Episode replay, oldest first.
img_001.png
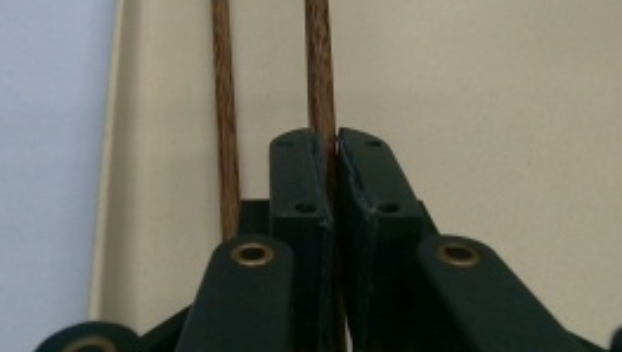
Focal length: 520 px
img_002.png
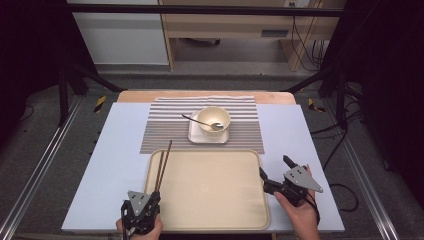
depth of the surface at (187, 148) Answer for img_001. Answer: Approx. 16.3 cm.
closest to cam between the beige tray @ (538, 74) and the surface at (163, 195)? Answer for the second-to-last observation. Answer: The surface at (163, 195).
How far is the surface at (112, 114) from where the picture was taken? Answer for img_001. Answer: Approx. 14.9 cm.
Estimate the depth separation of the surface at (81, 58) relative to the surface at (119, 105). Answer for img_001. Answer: Approx. 2.4 cm.
